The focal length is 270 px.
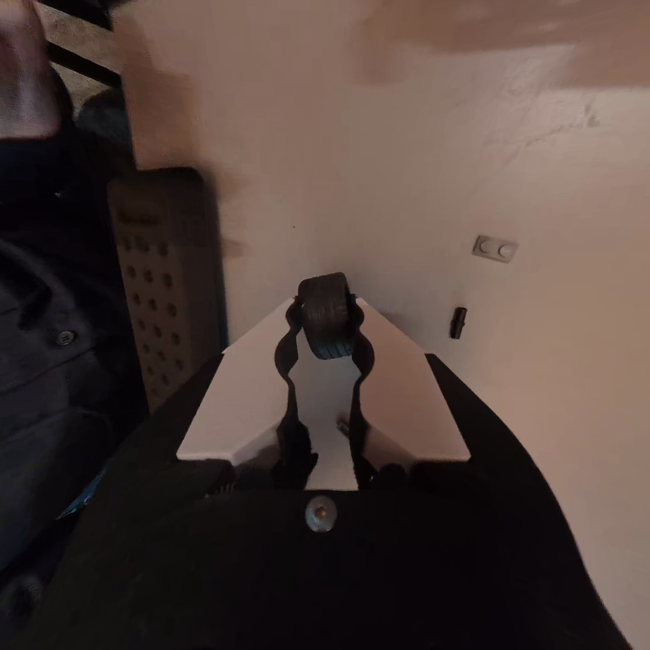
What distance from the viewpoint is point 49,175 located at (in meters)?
0.252

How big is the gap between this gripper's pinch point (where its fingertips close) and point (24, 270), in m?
0.304

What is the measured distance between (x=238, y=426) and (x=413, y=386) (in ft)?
0.164

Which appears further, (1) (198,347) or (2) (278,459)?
(1) (198,347)

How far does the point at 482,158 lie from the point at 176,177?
0.169m

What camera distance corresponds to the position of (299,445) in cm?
20.9

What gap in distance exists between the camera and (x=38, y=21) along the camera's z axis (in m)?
0.129

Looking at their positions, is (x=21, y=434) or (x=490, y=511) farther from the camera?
(x=21, y=434)

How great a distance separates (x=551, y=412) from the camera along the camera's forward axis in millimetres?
135

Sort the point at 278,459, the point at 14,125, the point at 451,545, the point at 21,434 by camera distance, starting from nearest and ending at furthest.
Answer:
the point at 451,545 < the point at 278,459 < the point at 14,125 < the point at 21,434

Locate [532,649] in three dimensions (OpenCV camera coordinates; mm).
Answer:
(28, 43, 36)

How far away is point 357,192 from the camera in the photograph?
145 mm

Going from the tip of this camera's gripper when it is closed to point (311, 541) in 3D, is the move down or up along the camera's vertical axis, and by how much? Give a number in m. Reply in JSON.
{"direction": "down", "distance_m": 0.051}

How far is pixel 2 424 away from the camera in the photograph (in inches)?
8.70

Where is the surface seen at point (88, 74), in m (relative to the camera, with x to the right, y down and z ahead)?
(-0.306, -0.324, 0.353)

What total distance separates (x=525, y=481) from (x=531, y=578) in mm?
20

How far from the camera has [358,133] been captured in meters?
0.137

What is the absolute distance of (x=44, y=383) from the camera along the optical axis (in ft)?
0.783

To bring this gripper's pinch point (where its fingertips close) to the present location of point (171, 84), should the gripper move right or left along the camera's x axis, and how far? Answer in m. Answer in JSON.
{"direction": "left", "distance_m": 0.097}

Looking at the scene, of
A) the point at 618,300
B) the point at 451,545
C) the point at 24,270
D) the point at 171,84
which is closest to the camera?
the point at 451,545

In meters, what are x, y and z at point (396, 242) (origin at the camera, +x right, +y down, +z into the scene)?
(0.038, -0.043, 0.144)

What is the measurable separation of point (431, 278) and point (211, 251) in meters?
0.140

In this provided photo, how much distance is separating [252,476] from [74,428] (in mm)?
283

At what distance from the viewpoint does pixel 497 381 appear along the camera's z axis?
14.2 centimetres

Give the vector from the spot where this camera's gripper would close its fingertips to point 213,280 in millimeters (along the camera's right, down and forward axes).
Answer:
(-78, -16, 38)

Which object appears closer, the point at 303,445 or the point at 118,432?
the point at 303,445

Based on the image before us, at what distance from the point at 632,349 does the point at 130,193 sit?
29.0 centimetres
